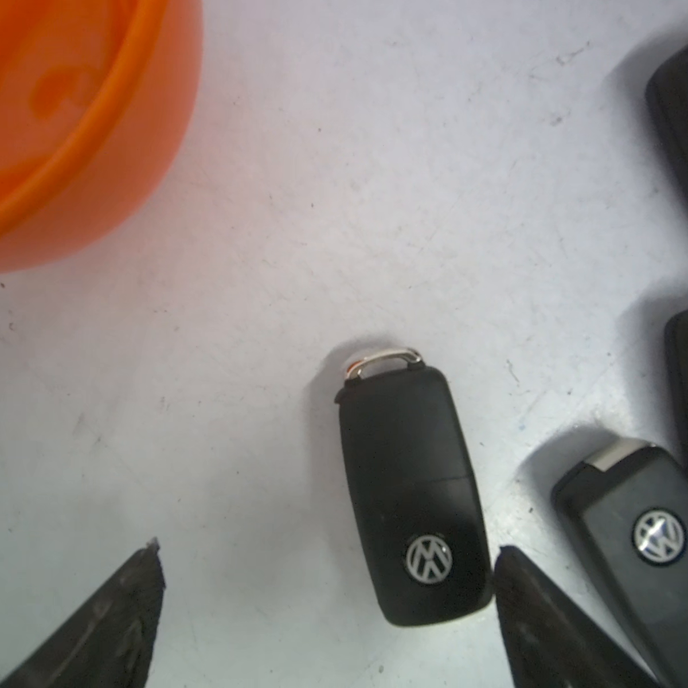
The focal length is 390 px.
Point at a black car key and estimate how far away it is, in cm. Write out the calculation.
Location: (406, 457)
Endpoints: (352, 499), (473, 473)
Size in the image = √((473 − 352)² + (499 − 473)²) = 124 px
True size ≈ 3.2 cm
Distance = focal length × true size ÷ size in the image = 390 × 3.2 ÷ 124 = 10.1 cm
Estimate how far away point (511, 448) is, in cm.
11.5
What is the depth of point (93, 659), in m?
0.071
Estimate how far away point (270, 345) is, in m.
0.116
